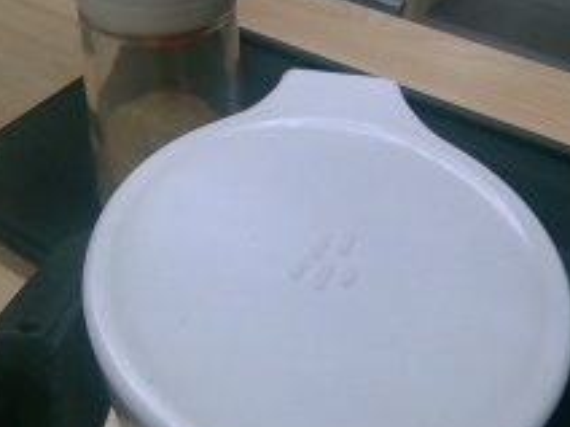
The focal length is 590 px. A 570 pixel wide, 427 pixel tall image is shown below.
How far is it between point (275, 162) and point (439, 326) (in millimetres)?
36

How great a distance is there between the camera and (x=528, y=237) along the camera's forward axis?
0.083 m

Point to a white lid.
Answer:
[326, 294]

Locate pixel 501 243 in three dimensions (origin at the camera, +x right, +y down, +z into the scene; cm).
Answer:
(2.9, 0.4, 8.2)

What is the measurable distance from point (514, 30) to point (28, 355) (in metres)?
1.918

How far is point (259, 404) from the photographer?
64mm

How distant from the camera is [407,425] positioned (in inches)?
2.49

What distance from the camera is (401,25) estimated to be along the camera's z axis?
0.480 metres

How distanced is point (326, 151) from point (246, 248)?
2.4 cm

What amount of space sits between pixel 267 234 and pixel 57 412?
36 mm

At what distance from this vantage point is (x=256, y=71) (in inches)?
15.67

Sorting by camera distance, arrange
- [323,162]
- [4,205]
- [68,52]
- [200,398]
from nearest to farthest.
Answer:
[200,398] → [323,162] → [4,205] → [68,52]

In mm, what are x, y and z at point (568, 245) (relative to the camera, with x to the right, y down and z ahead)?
(144, 17, 306)

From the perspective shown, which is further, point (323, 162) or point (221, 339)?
point (323, 162)

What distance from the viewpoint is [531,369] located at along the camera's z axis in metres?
0.069

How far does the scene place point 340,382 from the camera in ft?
0.218

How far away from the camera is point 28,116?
0.351m

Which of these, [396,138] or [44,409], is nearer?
[44,409]
